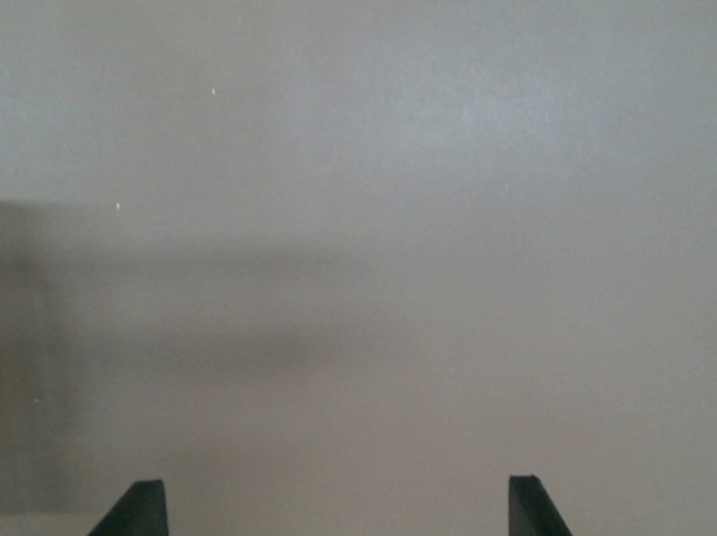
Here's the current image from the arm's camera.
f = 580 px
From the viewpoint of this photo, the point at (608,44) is 56.6 centimeters away.
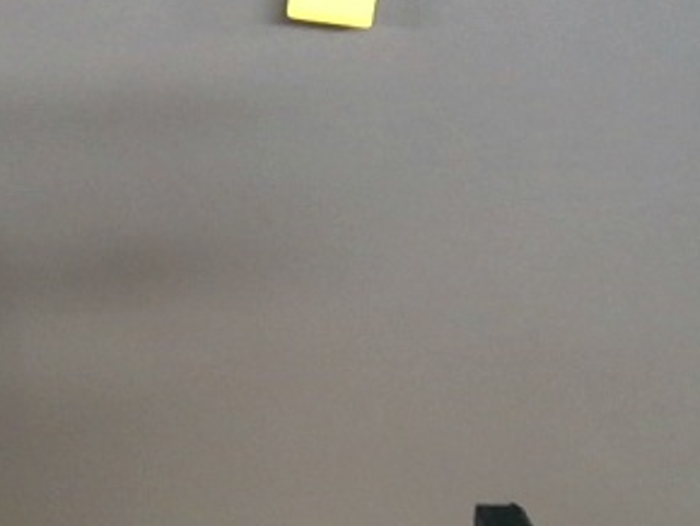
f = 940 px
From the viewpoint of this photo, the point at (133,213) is 61.2 centimeters away.
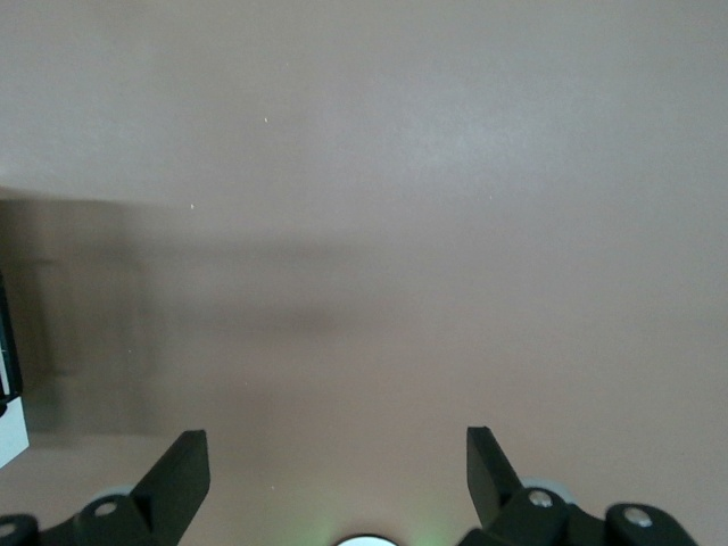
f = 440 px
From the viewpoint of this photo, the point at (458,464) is 65.9 centimeters away.
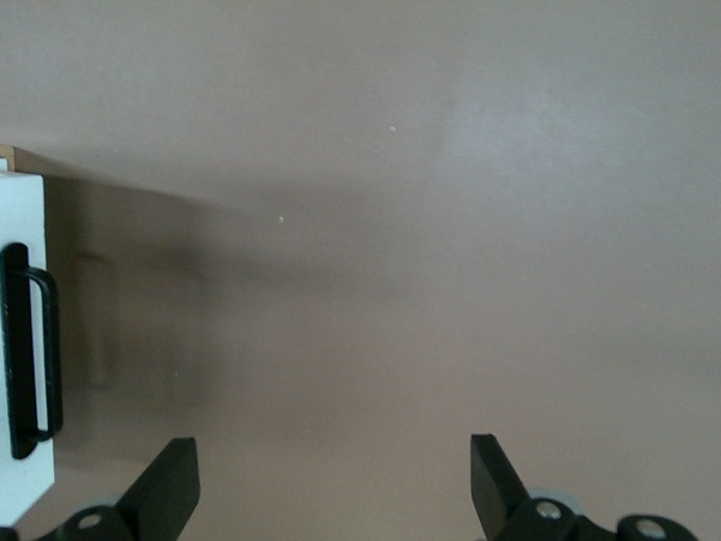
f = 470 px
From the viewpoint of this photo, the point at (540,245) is 49.5 centimeters away.
